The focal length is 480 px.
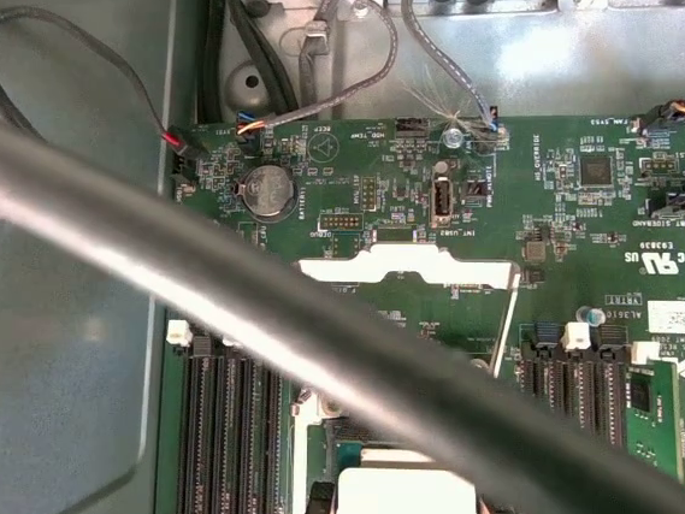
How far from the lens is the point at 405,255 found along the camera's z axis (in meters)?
0.179

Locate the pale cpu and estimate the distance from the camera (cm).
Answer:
(406, 509), 14.2 cm

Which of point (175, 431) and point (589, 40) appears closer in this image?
point (175, 431)

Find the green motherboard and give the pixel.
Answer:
(580, 238)

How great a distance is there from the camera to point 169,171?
18.9 centimetres

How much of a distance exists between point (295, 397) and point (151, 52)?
141mm

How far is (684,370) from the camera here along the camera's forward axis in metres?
0.164

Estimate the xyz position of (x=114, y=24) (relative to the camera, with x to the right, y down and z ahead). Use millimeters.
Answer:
(-75, -76, 156)

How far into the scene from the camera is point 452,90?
0.650ft

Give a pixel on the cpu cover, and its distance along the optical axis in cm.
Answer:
[406, 266], 17.8 cm

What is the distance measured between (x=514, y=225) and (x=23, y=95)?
0.516ft

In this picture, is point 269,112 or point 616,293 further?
point 269,112

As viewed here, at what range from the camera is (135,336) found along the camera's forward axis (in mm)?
169

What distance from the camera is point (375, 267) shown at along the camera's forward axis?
0.179 meters

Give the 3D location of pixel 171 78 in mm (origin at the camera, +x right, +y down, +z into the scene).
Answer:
(-70, -72, 194)

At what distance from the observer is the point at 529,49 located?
0.658 ft

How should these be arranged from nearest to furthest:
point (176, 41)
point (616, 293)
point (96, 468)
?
point (96, 468), point (616, 293), point (176, 41)

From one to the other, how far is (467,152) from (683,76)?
0.315 ft

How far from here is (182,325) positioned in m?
0.166

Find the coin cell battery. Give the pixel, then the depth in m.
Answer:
(270, 190), 0.183 m

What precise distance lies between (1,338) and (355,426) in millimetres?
111

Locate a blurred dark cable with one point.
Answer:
(316, 323)
